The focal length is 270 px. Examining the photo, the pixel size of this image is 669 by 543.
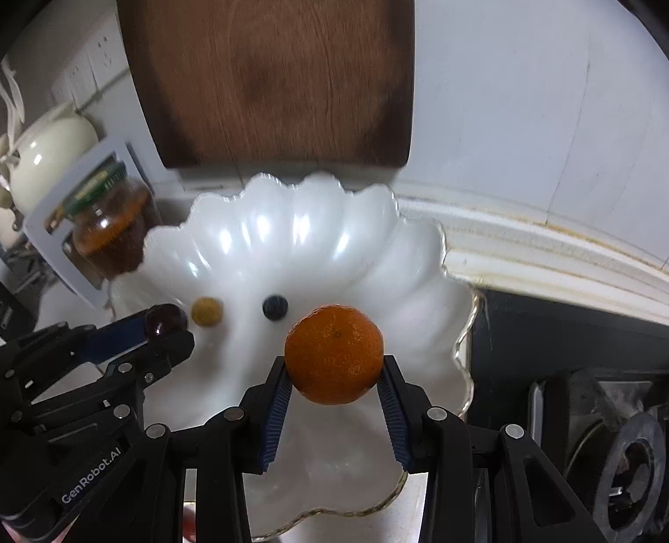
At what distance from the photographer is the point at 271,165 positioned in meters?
0.263

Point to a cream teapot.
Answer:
(49, 159)

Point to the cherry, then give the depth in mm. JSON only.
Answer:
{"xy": [166, 321], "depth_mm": 127}

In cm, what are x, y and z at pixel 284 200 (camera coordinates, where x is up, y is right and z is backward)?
(7.0, -4.9, -25.9)

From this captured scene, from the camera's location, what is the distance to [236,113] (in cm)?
19.4

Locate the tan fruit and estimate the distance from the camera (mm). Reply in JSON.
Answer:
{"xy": [206, 311], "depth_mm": 212}

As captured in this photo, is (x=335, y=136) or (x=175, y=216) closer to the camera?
(x=335, y=136)

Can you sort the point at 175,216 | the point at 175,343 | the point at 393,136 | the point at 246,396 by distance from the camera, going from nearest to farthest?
the point at 246,396
the point at 175,343
the point at 393,136
the point at 175,216

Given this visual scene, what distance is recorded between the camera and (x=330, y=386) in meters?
0.098

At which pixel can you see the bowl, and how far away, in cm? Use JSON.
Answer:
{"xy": [295, 234], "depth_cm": 26.5}

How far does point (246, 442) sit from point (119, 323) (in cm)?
11.0

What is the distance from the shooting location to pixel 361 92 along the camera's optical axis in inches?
6.28

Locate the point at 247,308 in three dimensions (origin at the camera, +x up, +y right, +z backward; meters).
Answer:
(-0.032, -0.078, -0.231)

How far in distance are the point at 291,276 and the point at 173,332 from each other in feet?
0.454

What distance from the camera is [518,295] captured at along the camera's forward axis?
217mm

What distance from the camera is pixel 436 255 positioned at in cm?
18.3

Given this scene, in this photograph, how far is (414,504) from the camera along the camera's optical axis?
0.408 ft

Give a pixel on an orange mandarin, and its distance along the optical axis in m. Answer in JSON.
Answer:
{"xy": [334, 360], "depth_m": 0.099}

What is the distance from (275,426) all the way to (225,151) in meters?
0.240

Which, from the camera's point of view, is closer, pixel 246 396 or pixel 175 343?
pixel 246 396

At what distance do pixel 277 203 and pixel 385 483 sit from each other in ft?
0.809

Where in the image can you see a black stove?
(594, 383)

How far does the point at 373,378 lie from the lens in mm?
102
